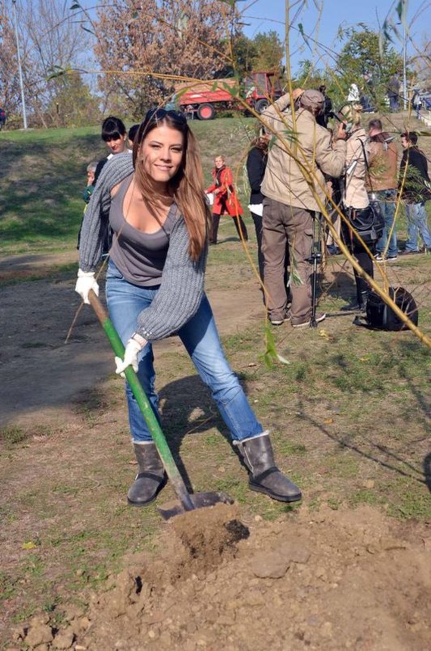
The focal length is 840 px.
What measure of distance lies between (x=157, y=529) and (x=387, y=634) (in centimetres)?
125

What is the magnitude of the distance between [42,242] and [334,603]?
51.3 ft

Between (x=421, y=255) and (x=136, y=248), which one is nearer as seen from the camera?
(x=136, y=248)

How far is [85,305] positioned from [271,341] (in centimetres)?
653

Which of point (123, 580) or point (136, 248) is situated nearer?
point (123, 580)

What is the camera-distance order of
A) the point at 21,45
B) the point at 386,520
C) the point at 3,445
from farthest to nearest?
the point at 21,45 > the point at 3,445 > the point at 386,520

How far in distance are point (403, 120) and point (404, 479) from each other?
5.65ft

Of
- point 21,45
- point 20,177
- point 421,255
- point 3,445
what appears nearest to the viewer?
point 3,445

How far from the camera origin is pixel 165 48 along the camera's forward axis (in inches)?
308

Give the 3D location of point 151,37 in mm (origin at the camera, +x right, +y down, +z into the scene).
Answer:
(-401, -1813, 5312)

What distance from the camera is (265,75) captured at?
10.1ft

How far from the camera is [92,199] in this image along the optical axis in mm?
3850

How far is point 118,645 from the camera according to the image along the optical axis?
114 inches

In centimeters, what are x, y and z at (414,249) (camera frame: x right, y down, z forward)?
(293, -112, 1244)

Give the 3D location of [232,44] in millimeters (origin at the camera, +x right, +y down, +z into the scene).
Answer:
(56, -919, 2754)

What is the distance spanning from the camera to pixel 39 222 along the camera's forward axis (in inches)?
784

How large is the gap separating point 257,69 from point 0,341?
17.4ft

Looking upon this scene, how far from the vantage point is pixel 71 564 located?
3.52 m

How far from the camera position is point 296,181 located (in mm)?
7047

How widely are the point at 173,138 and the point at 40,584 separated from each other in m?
1.91

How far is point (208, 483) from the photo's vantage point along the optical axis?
4.25 metres

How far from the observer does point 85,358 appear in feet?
22.8
